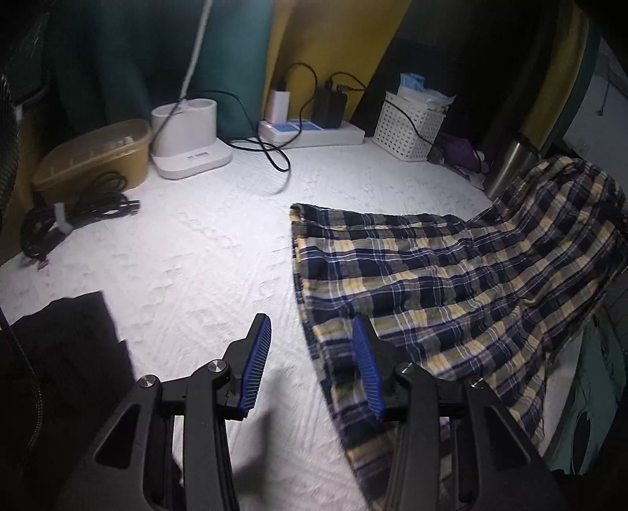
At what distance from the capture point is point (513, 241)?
0.802 feet

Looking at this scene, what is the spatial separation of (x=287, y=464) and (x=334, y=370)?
0.214ft

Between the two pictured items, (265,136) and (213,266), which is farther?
(265,136)

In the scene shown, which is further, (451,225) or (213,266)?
(451,225)

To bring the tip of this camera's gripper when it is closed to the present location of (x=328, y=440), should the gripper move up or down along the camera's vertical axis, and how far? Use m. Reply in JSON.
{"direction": "down", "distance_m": 0.073}

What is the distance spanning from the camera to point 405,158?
15.62 inches

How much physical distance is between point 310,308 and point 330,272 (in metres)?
0.037

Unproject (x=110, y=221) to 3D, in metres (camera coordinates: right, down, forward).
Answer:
(-0.197, -0.038, 0.172)

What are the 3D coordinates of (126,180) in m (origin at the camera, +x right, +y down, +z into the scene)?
(-0.192, -0.082, 0.184)

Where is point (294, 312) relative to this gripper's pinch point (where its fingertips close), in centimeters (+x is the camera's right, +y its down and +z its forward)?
(-1.2, 0.3, 3.7)

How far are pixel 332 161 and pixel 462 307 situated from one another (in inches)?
10.37

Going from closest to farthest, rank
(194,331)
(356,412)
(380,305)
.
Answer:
(356,412), (194,331), (380,305)

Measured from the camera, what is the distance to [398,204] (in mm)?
294

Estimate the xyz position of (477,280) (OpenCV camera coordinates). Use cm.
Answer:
(17.6, 2.2, 21.0)

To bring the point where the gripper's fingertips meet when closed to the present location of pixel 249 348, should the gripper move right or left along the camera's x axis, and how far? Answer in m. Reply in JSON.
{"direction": "left", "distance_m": 0.025}

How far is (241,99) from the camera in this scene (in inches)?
10.44

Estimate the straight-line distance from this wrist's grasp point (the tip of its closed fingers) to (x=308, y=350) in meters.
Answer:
0.033

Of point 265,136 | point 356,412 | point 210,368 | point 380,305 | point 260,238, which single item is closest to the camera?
point 210,368

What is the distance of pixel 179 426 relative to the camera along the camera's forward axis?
0.097 meters

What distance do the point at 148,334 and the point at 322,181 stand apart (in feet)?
0.826

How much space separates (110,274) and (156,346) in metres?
0.077

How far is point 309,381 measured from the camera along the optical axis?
137 mm

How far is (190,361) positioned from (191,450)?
9.7 centimetres

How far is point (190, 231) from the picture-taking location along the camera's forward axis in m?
0.190

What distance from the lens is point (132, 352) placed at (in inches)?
4.48

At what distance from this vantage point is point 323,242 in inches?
7.95
